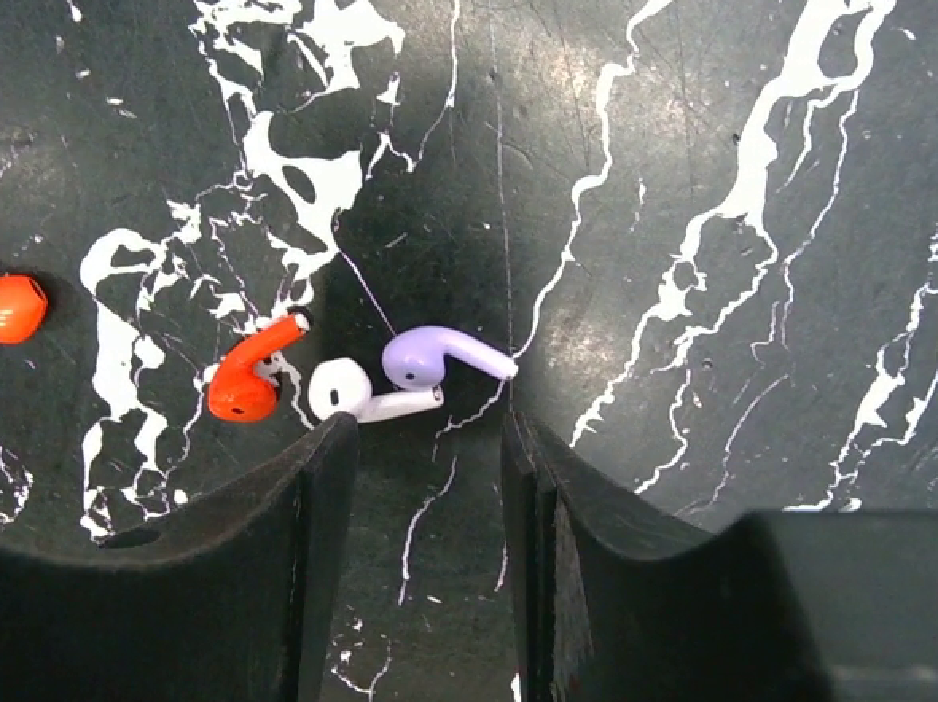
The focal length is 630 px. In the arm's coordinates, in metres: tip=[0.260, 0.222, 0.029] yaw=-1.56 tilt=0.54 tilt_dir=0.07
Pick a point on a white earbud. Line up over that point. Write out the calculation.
White earbud: at (340, 382)
Where the gripper would land: (431, 404)
Error right in the image ≈ -0.022 m
Error up in the image ≈ 0.007 m
Image right, in the arm's axes = (cos(yaw), sin(yaw)) = (cos(-1.56), sin(-1.56)) = (0.011, -1.000)
Image up, in the arm's axes = (-sin(yaw), cos(yaw)) = (1.000, 0.011)
Move = error right × image right + error up × image up = -0.022 × (0.011, -1.000) + 0.007 × (1.000, 0.011) = (0.007, 0.022) m
Target = tip + move = (0.260, 0.222) + (0.007, 0.022) = (0.267, 0.244) m
Distance to move = √(0.007² + 0.022²) = 0.023 m
Lined up before moving (within 0.02 m)? 0.023 ≥ 0.02, so no
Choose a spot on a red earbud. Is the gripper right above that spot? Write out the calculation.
Red earbud: at (3, 311)
Where the gripper would land: (431, 404)
Error right in the image ≈ -0.098 m
Error up in the image ≈ 0.026 m
Image right, in the arm's axes = (cos(yaw), sin(yaw)) = (cos(-1.56), sin(-1.56)) = (0.011, -1.000)
Image up, in the arm's axes = (-sin(yaw), cos(yaw)) = (1.000, 0.011)
Move = error right × image right + error up × image up = -0.098 × (0.011, -1.000) + 0.026 × (1.000, 0.011) = (0.025, 0.098) m
Target = tip + move = (0.260, 0.222) + (0.025, 0.098) = (0.285, 0.320) m
Distance to move = √(0.025² + 0.098²) = 0.101 m
Lined up (within 0.02 m)? 0.101 ≥ 0.02, so no
